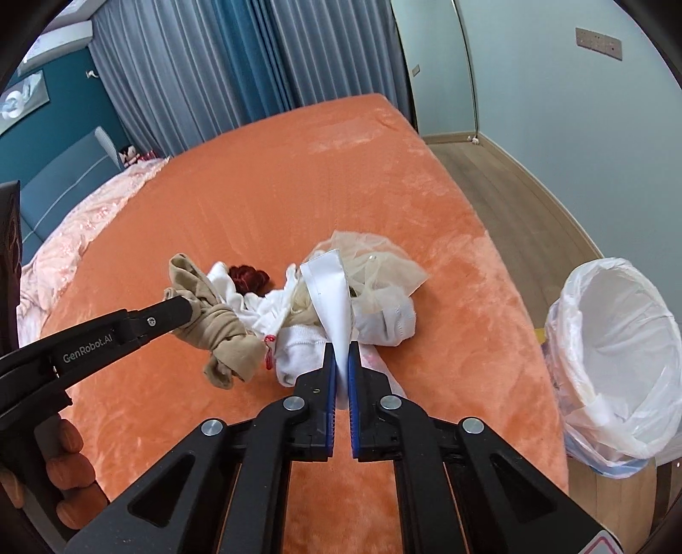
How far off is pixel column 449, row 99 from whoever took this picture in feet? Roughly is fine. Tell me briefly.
About 5 ft.
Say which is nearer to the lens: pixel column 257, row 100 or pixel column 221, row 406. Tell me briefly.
Pretty sure it's pixel column 221, row 406.
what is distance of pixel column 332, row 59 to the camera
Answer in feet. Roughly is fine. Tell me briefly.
Looks like 4 ft.
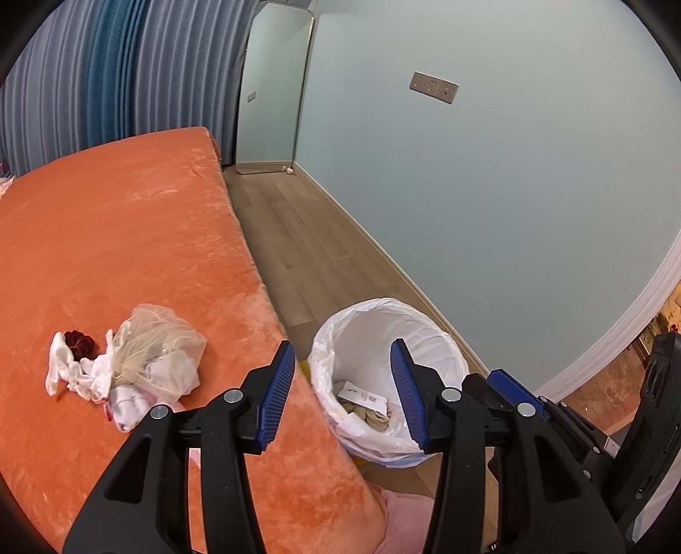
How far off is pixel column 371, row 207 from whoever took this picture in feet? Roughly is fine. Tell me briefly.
About 5 ft.
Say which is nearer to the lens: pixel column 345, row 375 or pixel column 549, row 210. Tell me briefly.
Pretty sure it's pixel column 345, row 375.
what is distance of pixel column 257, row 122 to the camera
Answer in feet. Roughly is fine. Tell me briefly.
Looks like 6 ft.
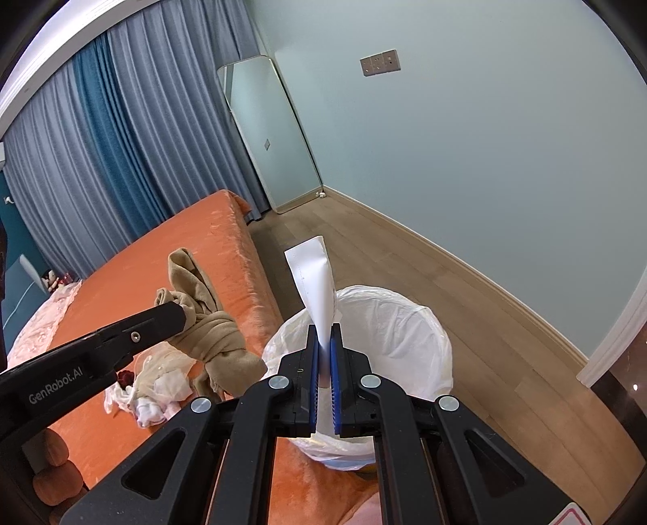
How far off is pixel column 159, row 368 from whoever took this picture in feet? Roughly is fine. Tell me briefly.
About 1 ft.
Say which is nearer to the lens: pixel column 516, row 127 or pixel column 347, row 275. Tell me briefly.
Pretty sure it's pixel column 516, row 127.
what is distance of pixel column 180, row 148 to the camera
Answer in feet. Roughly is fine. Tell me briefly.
Looks like 5 ft.
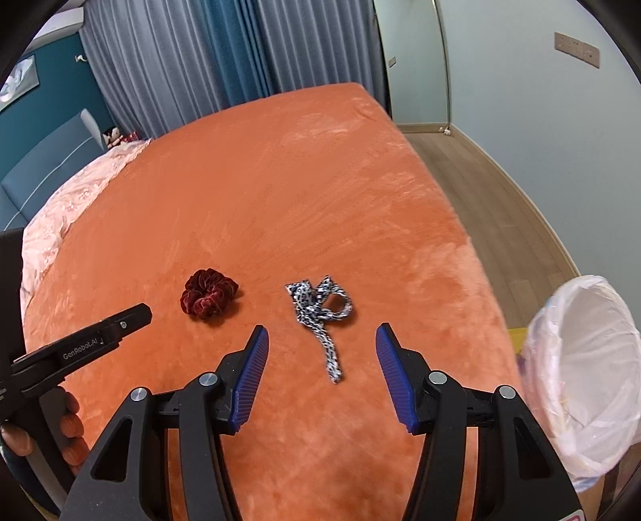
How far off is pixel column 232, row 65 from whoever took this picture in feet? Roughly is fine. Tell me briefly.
About 4 ft.
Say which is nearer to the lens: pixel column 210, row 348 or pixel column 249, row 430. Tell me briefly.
Pretty sure it's pixel column 249, row 430.
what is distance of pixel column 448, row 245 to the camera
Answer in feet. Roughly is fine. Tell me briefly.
Looks like 1 ft.
